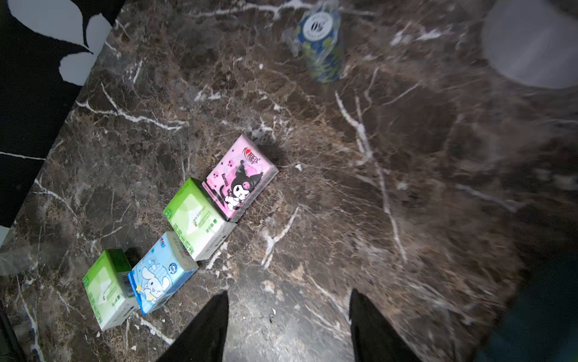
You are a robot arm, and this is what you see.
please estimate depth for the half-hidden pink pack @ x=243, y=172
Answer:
21.0cm
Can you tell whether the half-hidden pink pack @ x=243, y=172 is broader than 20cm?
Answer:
No
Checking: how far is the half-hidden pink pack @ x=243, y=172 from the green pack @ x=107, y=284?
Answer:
21.6cm
